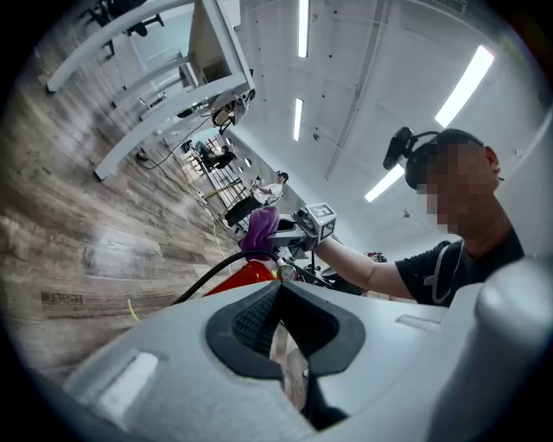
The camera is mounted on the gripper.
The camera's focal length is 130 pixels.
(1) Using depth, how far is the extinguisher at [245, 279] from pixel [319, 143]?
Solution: 4.22 meters
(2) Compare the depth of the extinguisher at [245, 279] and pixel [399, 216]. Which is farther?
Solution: Pixel [399, 216]
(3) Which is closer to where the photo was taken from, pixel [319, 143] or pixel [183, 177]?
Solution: Pixel [183, 177]
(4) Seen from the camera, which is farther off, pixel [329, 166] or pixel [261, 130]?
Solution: Pixel [261, 130]
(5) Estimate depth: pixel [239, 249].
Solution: 2.07 meters
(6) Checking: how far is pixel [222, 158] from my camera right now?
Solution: 3.41 meters
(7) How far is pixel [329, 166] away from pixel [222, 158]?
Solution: 3.21 meters
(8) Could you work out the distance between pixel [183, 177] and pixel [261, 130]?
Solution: 4.88 meters
